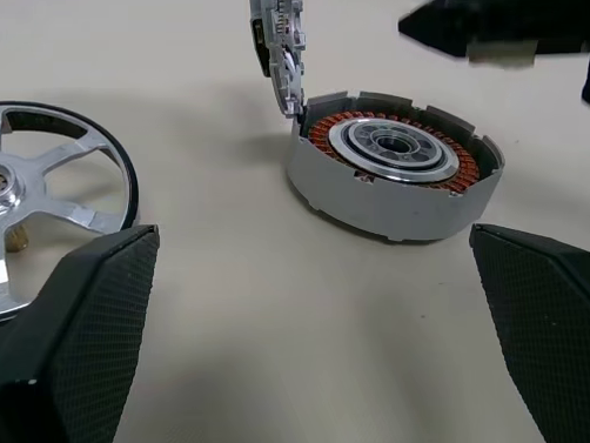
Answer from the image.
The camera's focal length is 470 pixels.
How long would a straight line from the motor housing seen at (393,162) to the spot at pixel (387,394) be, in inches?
3.7 inches
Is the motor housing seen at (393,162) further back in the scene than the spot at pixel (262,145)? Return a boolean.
false
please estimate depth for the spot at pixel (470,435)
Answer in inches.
4.8 inches
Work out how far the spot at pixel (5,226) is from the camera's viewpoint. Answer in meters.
0.122 meters
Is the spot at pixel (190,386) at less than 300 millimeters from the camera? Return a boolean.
true
